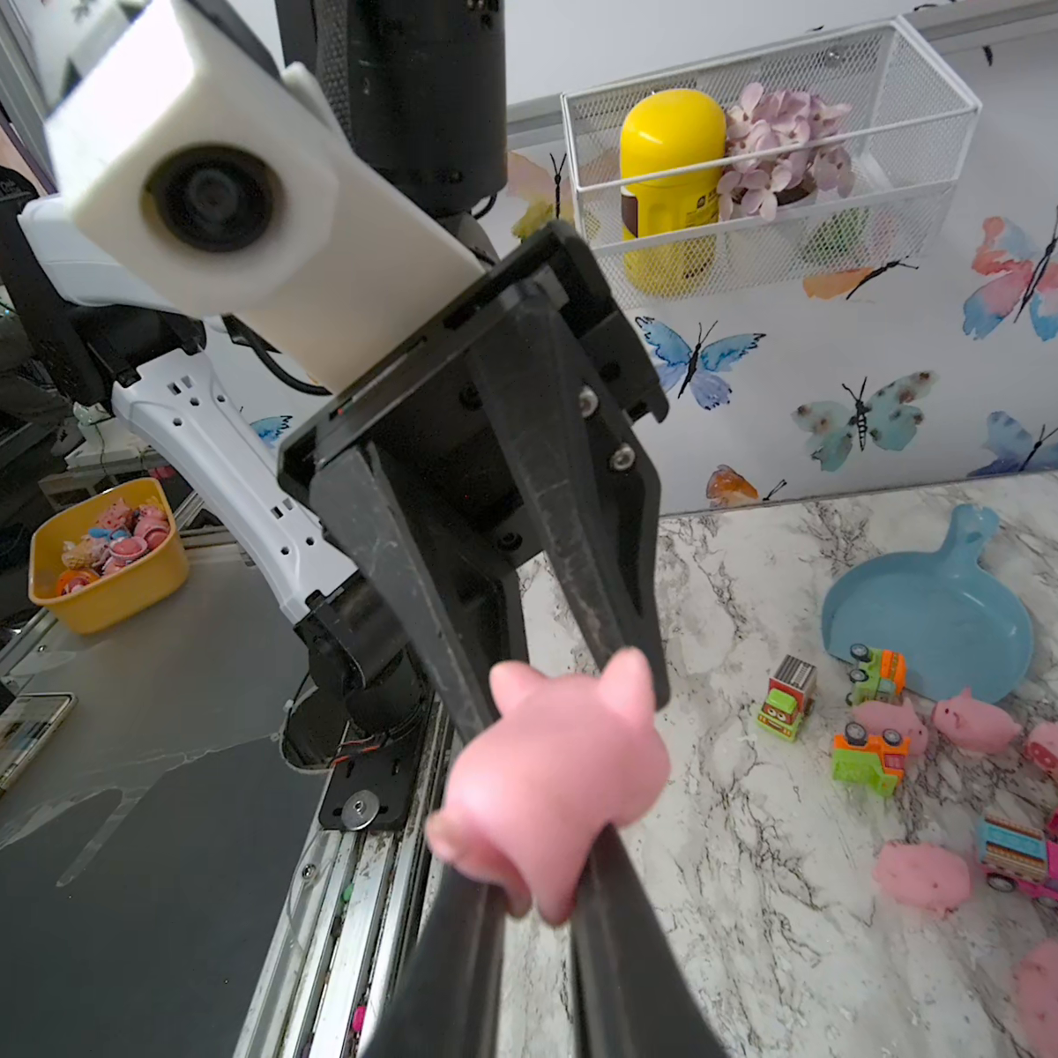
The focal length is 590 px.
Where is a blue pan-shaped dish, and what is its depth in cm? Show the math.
Pixel: (920, 604)
Edges: (827, 649), (1012, 592)
Apparent size = √((1012 - 827)² + (649 - 592)²) = 194 px
True size ≈ 15.4 cm
Depth = focal length × true size / apparent size = 590 × 15.4 / 194 = 46.8 cm
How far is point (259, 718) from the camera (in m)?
0.565
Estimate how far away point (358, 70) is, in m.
0.153
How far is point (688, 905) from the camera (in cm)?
38.0
